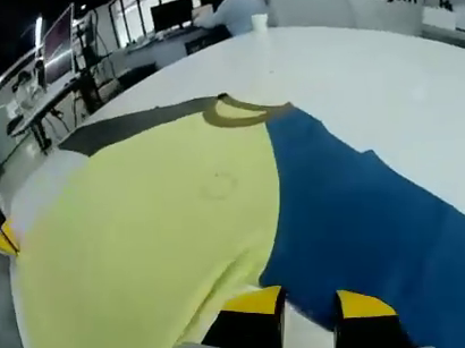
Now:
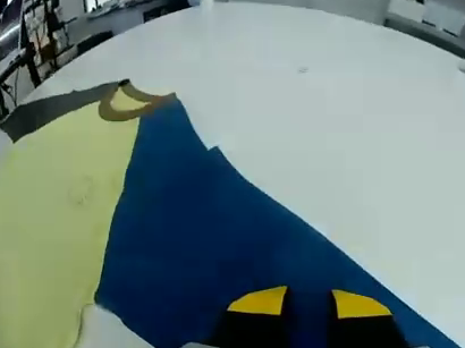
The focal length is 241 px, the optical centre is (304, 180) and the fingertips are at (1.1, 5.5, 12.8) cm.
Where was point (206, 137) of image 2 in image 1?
[349, 141]
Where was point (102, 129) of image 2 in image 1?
[219, 135]
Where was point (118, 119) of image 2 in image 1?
[235, 125]
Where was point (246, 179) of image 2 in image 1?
[401, 175]
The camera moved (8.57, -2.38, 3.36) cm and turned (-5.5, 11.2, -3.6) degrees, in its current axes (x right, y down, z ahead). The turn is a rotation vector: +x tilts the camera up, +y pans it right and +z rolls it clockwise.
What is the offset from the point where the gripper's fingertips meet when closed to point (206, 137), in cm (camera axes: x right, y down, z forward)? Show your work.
Match in image 1: (349, 141)
Lens distortion: too large to triangulate
Estimated depth ≈ 20.1 cm
Right of the camera ≈ -8.7 cm
Down from the camera ≈ -3.9 cm
Offset = (right, down, depth) - fingertips = (-8.7, -3.9, 20.1) - (1.1, 5.5, 12.8) = (-9.8, -9.4, 7.3) cm
Between the fingers? no
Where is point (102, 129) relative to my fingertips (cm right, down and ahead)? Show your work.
Match in image 1: (219, 135)
Lens distortion: too large to triangulate
Estimated depth ≈ 19.3 cm
Right of the camera ≈ -22.5 cm
Down from the camera ≈ -5.7 cm
Offset = (right, down, depth) - fingertips = (-22.5, -5.7, 19.3) - (1.1, 5.5, 12.8) = (-23.6, -11.2, 6.5) cm
Between the fingers? no
